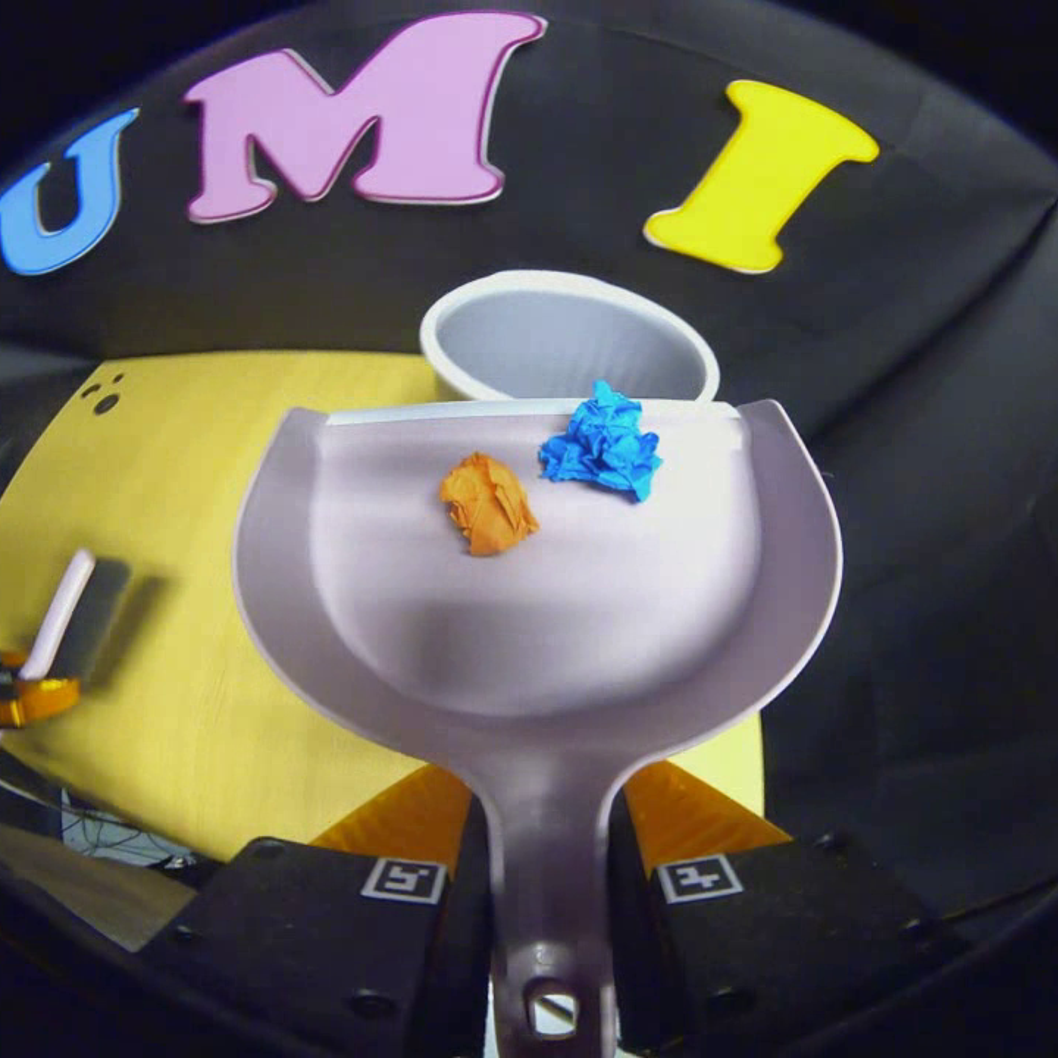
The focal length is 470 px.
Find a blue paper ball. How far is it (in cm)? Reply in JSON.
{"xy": [604, 444], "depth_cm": 17.6}
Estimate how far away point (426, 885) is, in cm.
6.0
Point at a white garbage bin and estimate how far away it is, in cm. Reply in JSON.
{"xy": [565, 338], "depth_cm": 42.4}
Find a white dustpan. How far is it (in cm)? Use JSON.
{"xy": [542, 617], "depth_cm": 16.7}
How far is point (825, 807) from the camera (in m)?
0.539
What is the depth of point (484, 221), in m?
0.370
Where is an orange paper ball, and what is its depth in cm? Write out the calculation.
Pixel: (488, 503)
Opposite edges: (453, 521), (521, 486)
Size in the image = √((521 - 453)² + (521 - 486)²) = 76 px
True size ≈ 3.0 cm
Depth = focal length · true size / size in the image = 470 · 3.0 / 76 = 18.6 cm
